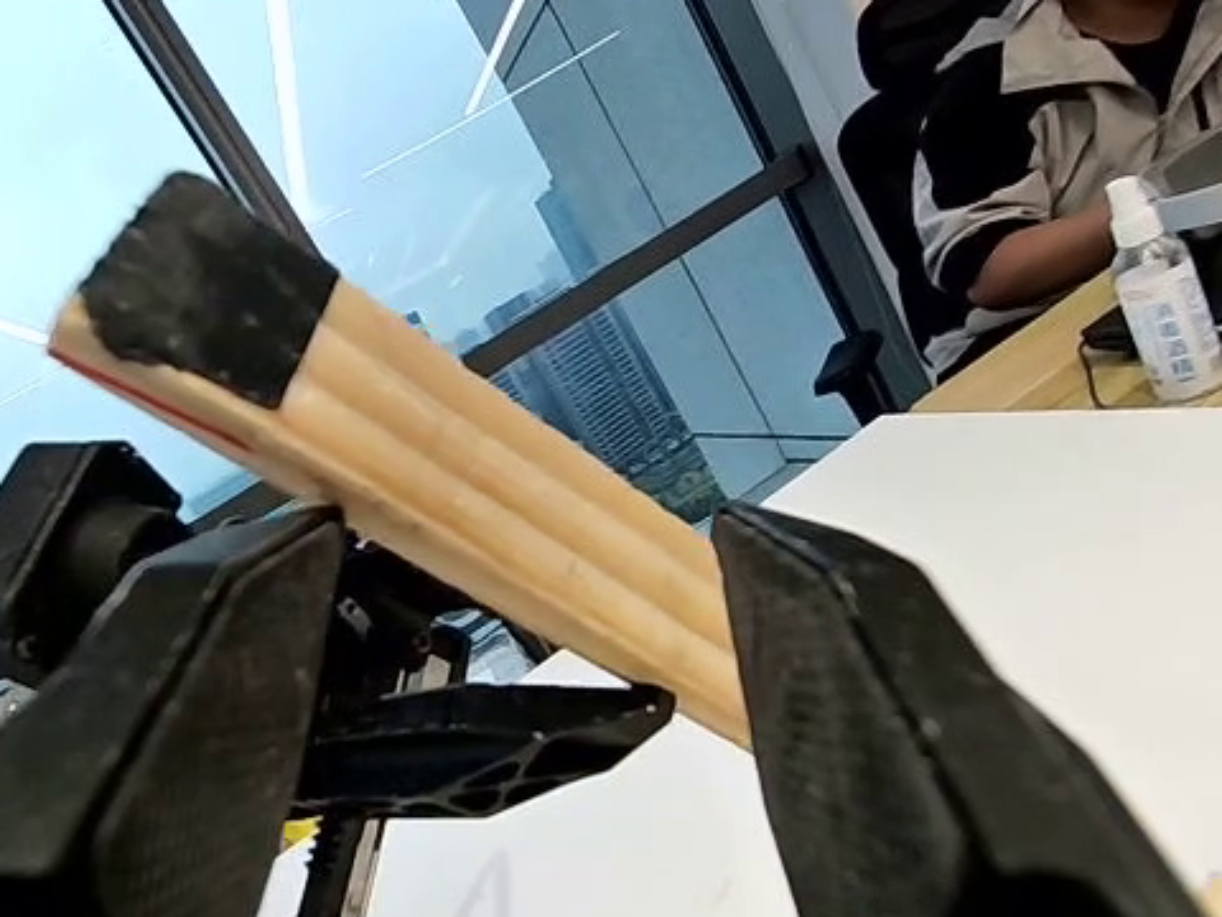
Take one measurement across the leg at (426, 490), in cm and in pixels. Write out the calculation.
Real span ≈ 2.9 cm
Opposite edges: (393, 549), (487, 385)
Apparent span = √((487 − 393)² + (549 − 385)²) = 189 px
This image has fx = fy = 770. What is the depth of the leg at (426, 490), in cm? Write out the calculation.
Distance from the camera = focal length × real span ÷ apparent span = 770 × 2.9 ÷ 189 = 11.8 cm
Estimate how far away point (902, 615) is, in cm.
6.5
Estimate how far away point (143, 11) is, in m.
1.503
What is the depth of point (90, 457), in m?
0.160
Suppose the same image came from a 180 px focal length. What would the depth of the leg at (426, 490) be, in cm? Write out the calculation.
Distance from the camera = focal length × real span ÷ apparent span = 180 × 2.9 ÷ 189 = 2.8 cm
